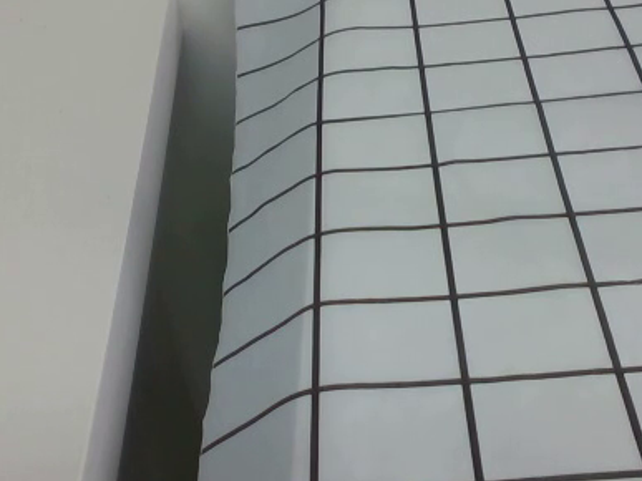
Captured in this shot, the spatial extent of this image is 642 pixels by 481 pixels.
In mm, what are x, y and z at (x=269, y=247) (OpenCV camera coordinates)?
(-21, 3, 416)

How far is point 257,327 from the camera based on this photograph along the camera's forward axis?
38.1 cm

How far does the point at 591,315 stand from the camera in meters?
0.359

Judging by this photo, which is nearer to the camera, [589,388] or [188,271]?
[589,388]

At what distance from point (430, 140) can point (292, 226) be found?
0.267 feet

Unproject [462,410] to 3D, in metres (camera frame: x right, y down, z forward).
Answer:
(0.047, 0.057, 0.333)

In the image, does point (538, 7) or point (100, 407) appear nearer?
point (100, 407)

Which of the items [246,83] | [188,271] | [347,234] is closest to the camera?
[347,234]

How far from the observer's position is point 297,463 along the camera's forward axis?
12.81 inches

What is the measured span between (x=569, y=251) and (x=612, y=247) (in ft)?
0.054

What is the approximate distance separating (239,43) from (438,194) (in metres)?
0.180

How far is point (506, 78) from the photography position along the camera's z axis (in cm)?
48.8

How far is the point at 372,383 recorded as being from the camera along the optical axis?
0.347m

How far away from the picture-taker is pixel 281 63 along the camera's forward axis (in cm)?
52.8

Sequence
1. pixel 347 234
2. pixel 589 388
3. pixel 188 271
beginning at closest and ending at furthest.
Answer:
1. pixel 589 388
2. pixel 347 234
3. pixel 188 271

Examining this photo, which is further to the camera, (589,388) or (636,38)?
(636,38)

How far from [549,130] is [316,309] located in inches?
5.82

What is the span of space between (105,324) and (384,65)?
0.682 feet

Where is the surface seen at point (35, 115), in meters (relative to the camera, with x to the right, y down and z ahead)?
(-0.141, -0.062, 0.511)

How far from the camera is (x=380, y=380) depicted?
1.139 feet

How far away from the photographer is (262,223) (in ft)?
1.411

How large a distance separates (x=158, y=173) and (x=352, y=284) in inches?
5.50

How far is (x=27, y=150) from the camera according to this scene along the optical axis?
487 mm
